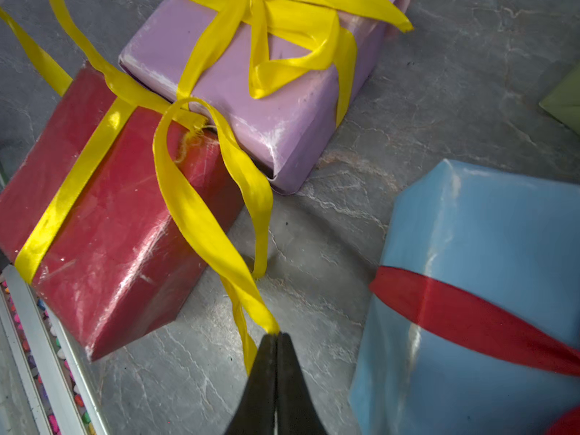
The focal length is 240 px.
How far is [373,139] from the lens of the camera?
0.202 meters

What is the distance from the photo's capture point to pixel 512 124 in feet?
0.623

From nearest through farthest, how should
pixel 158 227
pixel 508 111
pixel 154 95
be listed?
pixel 158 227 → pixel 154 95 → pixel 508 111

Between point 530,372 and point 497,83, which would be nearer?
point 530,372

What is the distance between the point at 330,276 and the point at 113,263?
0.144 m

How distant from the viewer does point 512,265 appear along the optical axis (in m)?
0.104

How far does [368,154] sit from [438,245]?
4.27 inches

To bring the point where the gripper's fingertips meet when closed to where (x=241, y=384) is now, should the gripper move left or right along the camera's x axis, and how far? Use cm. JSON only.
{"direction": "left", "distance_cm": 3.1}

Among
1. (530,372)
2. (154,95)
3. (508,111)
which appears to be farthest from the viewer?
(508,111)

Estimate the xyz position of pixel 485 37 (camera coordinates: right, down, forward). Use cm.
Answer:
(15.6, -13.5, 20.5)

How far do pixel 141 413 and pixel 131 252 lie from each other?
144mm

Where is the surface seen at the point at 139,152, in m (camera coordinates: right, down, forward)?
(-0.093, -0.038, 0.143)

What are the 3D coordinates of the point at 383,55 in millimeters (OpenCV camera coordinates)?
(80, -131, 214)

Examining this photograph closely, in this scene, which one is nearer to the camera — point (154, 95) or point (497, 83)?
point (154, 95)

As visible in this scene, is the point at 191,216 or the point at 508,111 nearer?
the point at 191,216

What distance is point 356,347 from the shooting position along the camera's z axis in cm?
17.8

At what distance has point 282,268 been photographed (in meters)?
0.194

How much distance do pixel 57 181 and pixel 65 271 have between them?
0.057 m

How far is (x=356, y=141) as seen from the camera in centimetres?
20.4

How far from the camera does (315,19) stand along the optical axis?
0.129 metres

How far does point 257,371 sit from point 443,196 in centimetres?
10.3

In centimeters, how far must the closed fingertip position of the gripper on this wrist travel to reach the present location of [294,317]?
9.4

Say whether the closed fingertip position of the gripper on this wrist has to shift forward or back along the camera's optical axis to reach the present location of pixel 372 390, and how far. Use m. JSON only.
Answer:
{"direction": "forward", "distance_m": 0.037}

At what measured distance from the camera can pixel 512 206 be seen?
4.23 inches

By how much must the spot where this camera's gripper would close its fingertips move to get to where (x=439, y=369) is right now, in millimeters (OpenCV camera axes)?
(64, 7, 5)

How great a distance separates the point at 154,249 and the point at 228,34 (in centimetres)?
12.5

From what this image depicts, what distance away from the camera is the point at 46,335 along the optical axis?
0.217m
